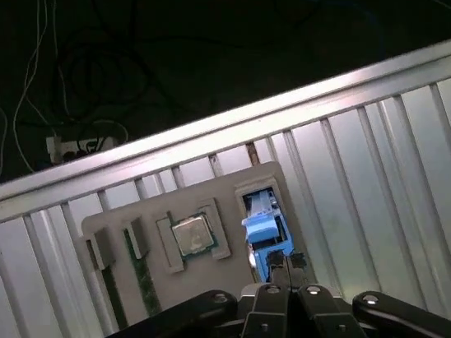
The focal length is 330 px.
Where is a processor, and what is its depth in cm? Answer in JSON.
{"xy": [192, 234], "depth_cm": 31.0}
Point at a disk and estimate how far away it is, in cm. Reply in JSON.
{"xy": [261, 226], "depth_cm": 17.2}
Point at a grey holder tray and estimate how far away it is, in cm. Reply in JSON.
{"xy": [228, 261], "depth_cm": 32.4}
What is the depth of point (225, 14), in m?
1.137
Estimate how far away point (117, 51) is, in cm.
113.6
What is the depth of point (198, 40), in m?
1.138
